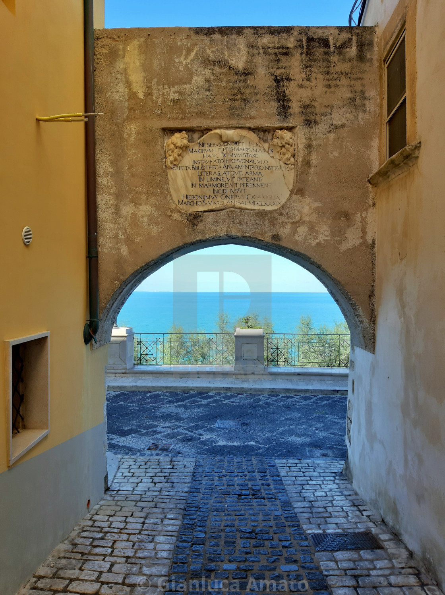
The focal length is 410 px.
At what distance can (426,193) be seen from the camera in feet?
11.0

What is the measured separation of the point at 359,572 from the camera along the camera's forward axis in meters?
3.31

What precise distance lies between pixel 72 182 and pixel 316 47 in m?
3.18

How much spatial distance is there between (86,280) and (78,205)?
32.3 inches

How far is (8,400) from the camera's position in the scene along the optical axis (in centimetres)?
288

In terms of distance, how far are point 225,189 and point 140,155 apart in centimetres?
106

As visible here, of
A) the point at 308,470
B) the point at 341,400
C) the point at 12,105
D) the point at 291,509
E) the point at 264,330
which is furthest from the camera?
the point at 264,330

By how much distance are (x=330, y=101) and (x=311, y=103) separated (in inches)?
8.8

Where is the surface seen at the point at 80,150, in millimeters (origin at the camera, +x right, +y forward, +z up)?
(-1542, 4469, 1598)

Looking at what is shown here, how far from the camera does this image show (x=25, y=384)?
350cm

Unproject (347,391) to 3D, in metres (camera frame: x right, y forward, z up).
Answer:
(2.90, 9.55, -2.19)

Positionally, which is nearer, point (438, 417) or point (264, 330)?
point (438, 417)

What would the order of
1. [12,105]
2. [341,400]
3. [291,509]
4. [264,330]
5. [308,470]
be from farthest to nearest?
[264,330] → [341,400] → [308,470] → [291,509] → [12,105]

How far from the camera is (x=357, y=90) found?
4.71m

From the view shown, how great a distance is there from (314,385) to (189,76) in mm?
7336

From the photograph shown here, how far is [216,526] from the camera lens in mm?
4148

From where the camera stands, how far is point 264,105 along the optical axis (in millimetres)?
4750

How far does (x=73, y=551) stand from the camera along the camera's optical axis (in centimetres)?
360

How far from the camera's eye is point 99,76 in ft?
15.7

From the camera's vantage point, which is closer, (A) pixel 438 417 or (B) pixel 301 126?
(A) pixel 438 417

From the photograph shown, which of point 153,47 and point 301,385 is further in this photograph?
point 301,385

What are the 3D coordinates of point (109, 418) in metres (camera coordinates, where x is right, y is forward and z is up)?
(-2.20, 8.01, -2.35)

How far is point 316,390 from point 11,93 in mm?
8321
